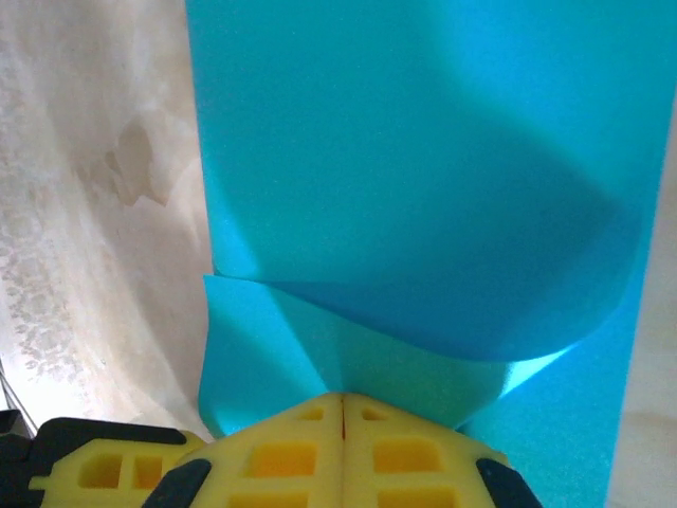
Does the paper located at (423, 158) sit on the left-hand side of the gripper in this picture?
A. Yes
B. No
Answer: B
